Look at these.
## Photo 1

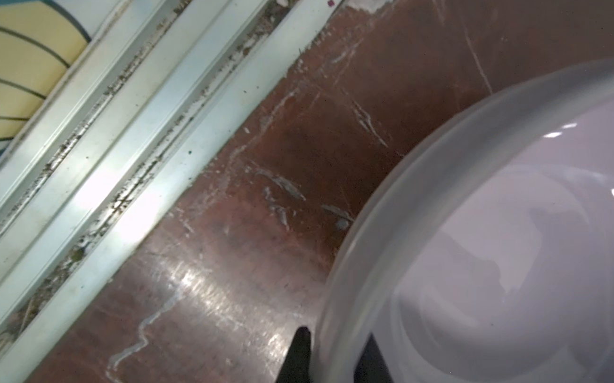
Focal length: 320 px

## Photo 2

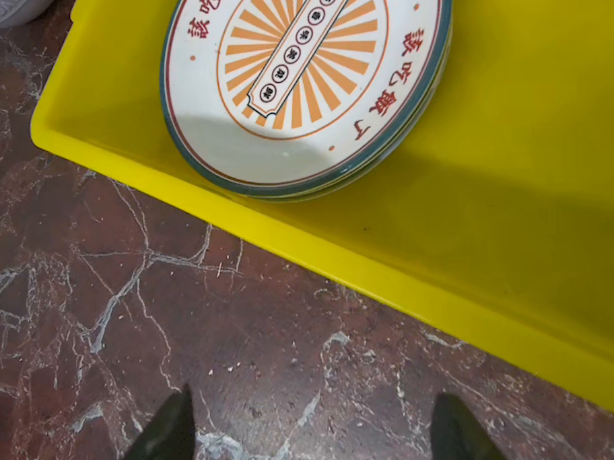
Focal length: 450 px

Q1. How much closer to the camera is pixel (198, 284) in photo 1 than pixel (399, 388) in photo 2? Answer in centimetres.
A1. 13.2 cm

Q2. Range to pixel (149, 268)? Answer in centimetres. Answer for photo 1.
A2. 12.6 cm

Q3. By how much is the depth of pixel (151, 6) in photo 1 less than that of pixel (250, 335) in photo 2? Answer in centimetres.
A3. 15.8 cm

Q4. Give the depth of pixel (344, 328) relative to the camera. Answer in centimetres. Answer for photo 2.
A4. 27.7 cm

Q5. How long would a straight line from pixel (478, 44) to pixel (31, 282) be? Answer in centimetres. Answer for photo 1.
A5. 20.3 cm

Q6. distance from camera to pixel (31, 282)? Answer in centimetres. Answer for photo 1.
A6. 14.9 cm

